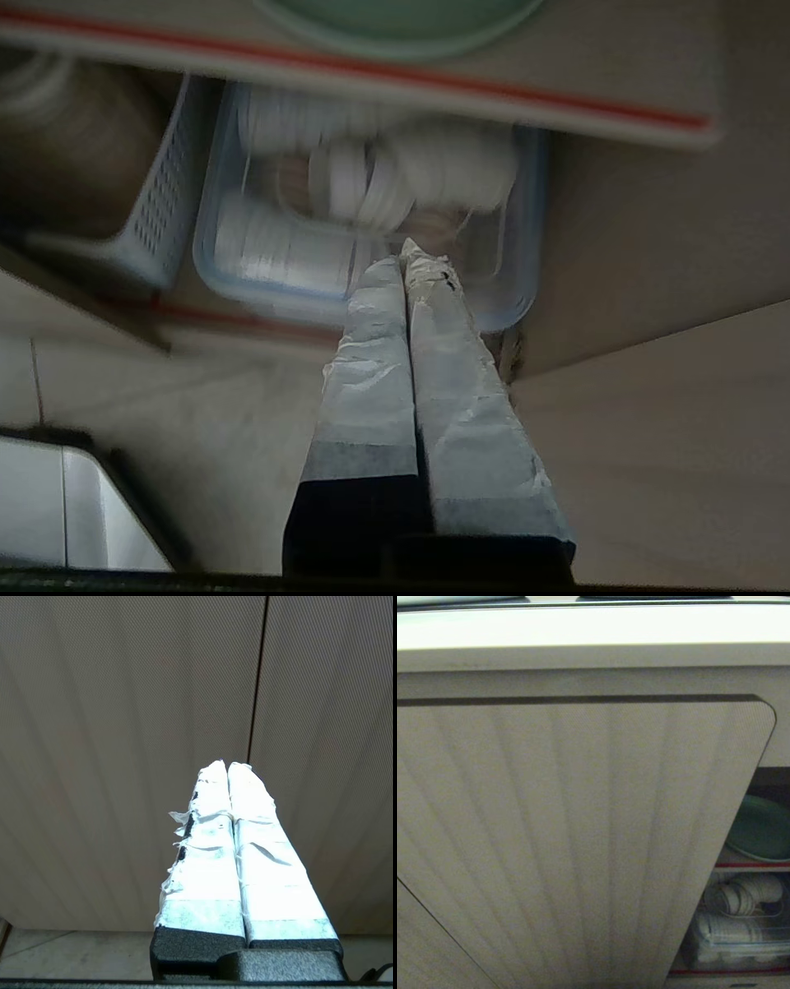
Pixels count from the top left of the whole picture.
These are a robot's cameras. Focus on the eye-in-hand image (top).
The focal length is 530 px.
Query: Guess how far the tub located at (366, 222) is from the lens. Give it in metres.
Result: 0.486 m.
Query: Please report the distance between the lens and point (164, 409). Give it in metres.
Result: 0.687 m.
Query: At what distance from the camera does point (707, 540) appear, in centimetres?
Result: 26.0 cm.
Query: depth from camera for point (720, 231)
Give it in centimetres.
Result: 26.8 cm.
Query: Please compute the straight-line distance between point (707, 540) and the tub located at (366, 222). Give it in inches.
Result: 13.4 in.
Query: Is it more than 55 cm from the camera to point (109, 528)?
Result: No.
